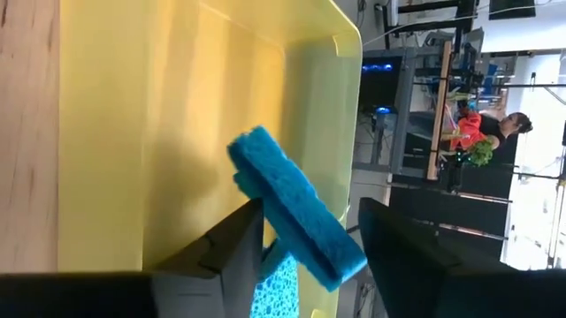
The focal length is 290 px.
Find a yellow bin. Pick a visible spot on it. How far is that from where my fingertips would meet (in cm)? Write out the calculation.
Where the fingertips would meet: at (316, 207), depth ≈ 10.9 cm
Yellow bin: at (178, 106), depth ≈ 16.0 cm
Forward = object depth - fingertip depth = 16.0 - 10.9 = 5.1 cm
Right of the fingertips ≈ -7.3 cm
Down from the fingertips ≈ -4.8 cm
Total distance = √(forward² + right² + down²) = √(5.1² + (-7.3)² + (-4.8)²) = 10.1 cm
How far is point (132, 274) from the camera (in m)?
0.035
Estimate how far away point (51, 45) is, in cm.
10.8
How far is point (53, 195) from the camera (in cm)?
11.4
